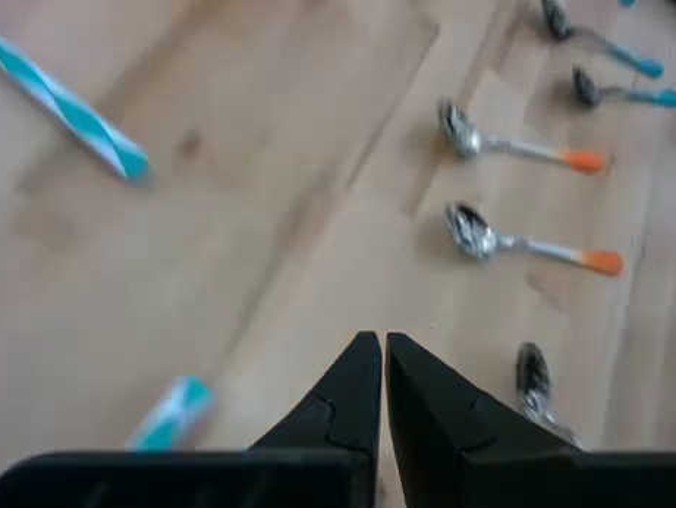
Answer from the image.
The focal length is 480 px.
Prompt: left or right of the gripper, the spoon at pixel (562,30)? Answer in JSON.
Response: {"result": "right"}

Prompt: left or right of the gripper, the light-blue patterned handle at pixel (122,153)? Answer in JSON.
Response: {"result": "left"}

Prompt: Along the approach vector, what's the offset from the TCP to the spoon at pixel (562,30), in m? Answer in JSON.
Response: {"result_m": 0.341}

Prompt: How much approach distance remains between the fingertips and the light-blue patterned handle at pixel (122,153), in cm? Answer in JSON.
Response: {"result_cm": 12.6}

